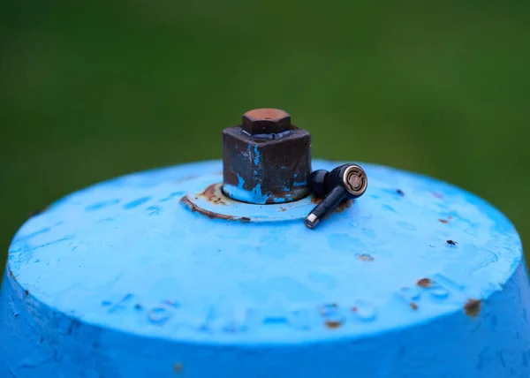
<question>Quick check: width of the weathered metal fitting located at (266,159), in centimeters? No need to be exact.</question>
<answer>Best guess: 4 centimeters.</answer>
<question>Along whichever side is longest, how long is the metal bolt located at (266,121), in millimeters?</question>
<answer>It's 21 millimeters long.</answer>
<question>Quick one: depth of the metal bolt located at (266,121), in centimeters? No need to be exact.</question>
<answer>Around 43 centimeters.</answer>
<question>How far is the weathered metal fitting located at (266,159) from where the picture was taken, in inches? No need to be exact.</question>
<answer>It's roughly 17 inches from the lens.</answer>
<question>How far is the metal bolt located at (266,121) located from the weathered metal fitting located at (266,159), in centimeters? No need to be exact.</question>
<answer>Around 2 centimeters.</answer>
